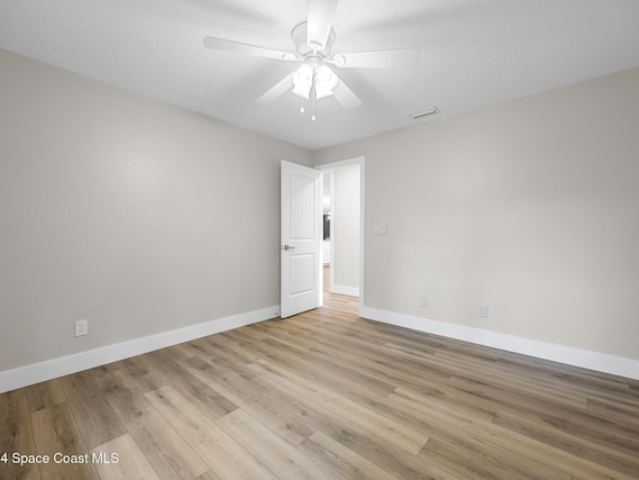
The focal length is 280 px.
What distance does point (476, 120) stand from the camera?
288cm

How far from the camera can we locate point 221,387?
2.09 meters

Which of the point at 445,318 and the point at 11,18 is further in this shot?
the point at 445,318

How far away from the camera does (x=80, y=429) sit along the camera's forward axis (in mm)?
1638

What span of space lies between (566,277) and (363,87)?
248 cm

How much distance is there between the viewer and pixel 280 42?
192 centimetres

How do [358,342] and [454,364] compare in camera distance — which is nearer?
[454,364]

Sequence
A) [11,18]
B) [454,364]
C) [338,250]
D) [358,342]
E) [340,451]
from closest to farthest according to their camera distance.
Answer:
[340,451]
[11,18]
[454,364]
[358,342]
[338,250]

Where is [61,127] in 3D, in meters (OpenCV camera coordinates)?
(-2.07, -0.90, 2.27)

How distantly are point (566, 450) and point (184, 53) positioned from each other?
3454 millimetres

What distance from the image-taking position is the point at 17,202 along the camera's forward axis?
210cm

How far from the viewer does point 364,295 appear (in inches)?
150

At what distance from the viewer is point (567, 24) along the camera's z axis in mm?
1691

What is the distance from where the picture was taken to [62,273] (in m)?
2.28

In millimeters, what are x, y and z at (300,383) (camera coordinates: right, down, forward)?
(-141, 1106, 2127)

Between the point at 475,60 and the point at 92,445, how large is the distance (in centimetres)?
348

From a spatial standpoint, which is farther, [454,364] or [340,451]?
[454,364]

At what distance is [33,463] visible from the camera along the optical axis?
4.59 ft

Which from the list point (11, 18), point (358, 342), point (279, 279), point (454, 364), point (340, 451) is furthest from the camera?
point (279, 279)

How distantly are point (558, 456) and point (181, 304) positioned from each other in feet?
10.4

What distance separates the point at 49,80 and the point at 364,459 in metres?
3.43

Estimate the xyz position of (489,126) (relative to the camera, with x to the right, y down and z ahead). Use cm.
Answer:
(176, -117, 281)

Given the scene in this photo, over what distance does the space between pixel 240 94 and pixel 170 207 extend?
4.39ft
